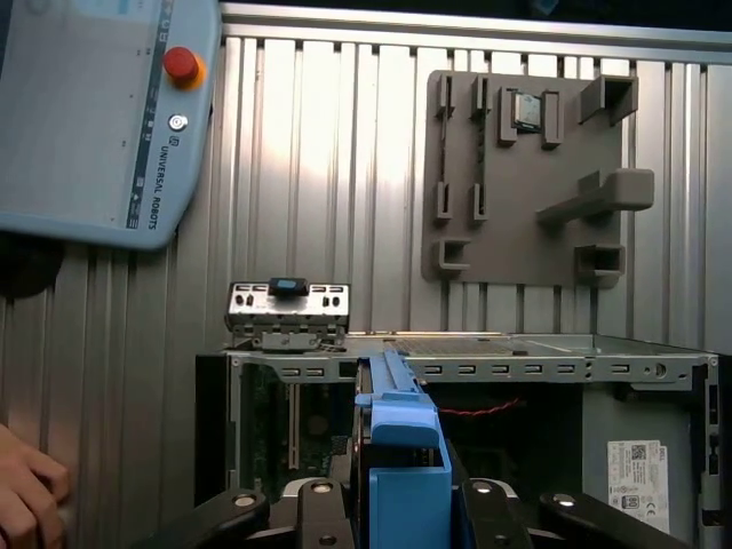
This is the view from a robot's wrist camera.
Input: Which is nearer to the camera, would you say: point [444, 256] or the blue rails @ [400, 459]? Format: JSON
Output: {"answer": "blue rails @ [400, 459]"}
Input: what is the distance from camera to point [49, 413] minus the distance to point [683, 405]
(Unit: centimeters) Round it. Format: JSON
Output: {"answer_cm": 13}
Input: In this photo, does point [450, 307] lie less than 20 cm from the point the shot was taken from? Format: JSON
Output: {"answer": false}
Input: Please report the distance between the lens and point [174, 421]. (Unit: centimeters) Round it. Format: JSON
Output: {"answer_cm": 45}
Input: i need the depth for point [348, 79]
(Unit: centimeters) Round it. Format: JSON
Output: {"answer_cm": 47}
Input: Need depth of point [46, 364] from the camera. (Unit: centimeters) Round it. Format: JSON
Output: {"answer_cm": 45}
